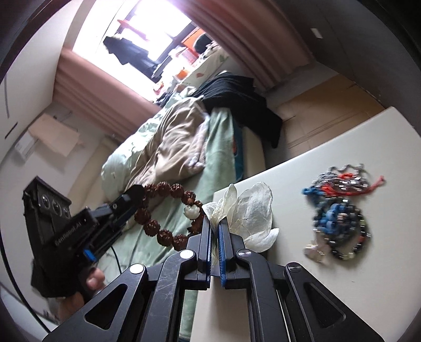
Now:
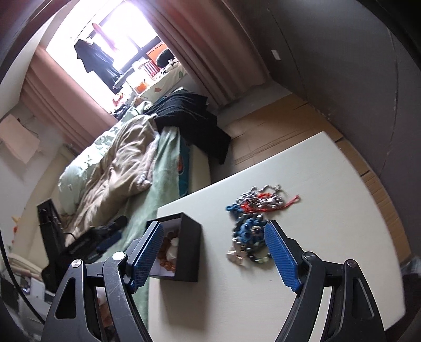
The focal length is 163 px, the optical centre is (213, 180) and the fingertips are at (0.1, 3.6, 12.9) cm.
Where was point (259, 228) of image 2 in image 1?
[346, 216]
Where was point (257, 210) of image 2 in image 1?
[341, 193]
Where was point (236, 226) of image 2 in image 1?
[317, 214]
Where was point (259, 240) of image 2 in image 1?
[344, 231]
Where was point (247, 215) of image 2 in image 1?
[331, 200]
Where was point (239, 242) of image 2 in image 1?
[322, 233]
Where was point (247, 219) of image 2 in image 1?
[332, 204]
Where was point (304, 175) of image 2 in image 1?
[380, 155]
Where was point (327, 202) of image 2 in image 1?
[410, 186]
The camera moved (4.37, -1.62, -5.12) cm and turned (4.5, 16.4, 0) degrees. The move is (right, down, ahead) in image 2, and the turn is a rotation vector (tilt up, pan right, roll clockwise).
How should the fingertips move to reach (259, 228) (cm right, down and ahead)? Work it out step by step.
Match in image 1: (346, 216)
Lens distortion: too large to triangulate
Depth ≈ 22.5 cm
Right of the camera ≈ 6.9 cm
Down from the camera ≈ 7.0 cm
Offset = (right, down, depth) - fingertips = (6.9, 7.0, 22.5) - (0.1, 3.6, 12.9) = (6.8, 3.4, 9.6) cm
Would the fingertips close on that exact spot? no
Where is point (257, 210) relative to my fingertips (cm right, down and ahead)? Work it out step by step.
Match in image 1: (341, 193)
Lens distortion: too large to triangulate
Depth ≈ 25.0 cm
Right of the camera ≈ 7.0 cm
Down from the camera ≈ 4.7 cm
Offset = (right, down, depth) - fingertips = (7.0, 4.7, 25.0) - (0.1, 3.6, 12.9) = (6.9, 1.1, 12.1) cm
Would the fingertips close on that exact spot? no
